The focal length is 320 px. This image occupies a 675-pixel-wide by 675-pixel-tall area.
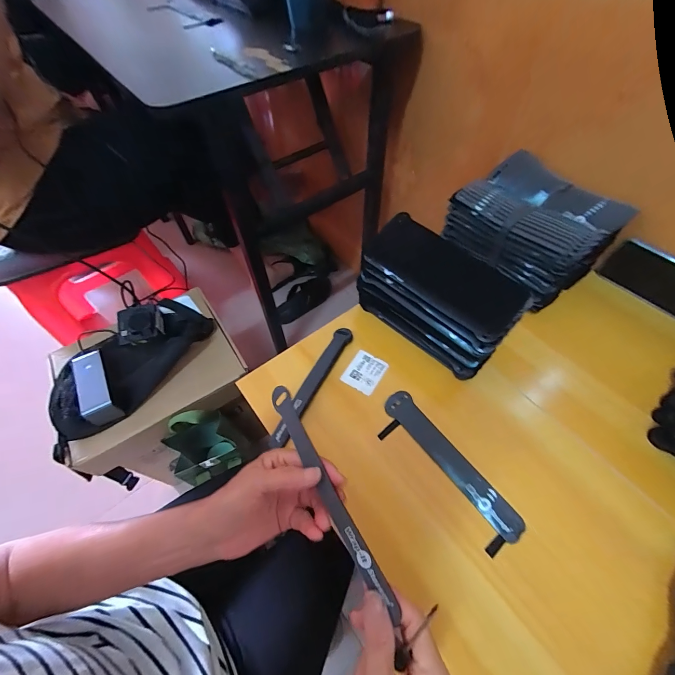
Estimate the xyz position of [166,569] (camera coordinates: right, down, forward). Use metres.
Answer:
(-0.146, 0.199, 0.273)

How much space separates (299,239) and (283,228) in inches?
3.07

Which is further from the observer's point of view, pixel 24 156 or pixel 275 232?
pixel 275 232

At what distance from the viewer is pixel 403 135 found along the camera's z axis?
75.3 cm

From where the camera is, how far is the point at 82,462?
1.754 feet

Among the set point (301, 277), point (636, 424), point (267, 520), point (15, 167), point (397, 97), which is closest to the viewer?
point (267, 520)

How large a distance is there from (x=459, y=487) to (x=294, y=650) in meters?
0.296

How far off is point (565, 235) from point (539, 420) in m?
0.248

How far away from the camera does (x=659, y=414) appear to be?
0.402 meters

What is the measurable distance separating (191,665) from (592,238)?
66.4 centimetres

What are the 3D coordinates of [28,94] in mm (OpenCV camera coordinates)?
(-569, -447, 584)

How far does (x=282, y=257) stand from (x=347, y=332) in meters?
0.906

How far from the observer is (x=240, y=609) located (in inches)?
16.40

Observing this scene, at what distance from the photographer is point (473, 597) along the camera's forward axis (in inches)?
12.52

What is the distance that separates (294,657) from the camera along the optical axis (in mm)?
396

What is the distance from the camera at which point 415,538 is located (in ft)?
1.124

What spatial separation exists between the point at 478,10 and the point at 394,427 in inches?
27.36

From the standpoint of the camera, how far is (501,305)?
377mm

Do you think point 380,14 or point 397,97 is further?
point 397,97

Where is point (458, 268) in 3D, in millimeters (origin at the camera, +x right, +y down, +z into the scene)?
(154, -88, 404)

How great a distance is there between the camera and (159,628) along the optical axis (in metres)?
0.327

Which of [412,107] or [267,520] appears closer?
[267,520]

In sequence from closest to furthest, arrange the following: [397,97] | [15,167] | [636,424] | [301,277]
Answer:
1. [636,424]
2. [15,167]
3. [397,97]
4. [301,277]
